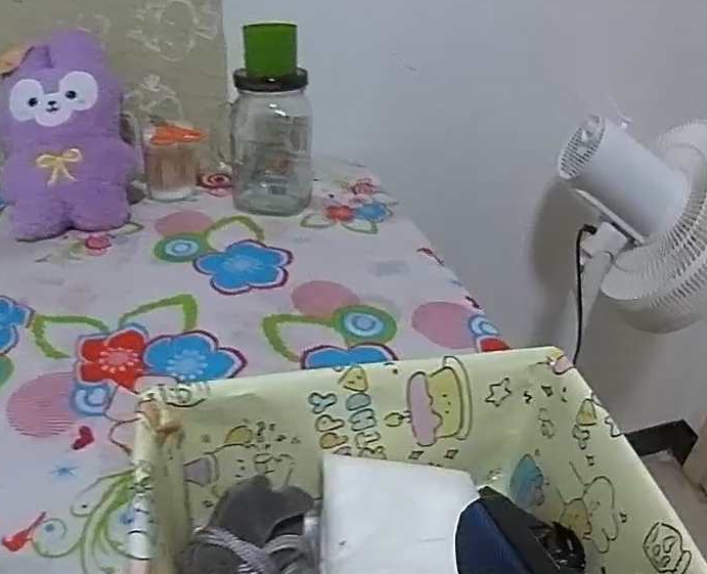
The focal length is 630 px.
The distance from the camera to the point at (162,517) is 0.210 metres.
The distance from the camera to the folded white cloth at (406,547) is 0.223 metres.
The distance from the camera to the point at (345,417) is 0.268 metres.
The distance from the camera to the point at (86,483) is 0.314 metres.
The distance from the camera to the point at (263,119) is 0.580 metres.
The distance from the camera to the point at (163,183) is 0.639 metres.
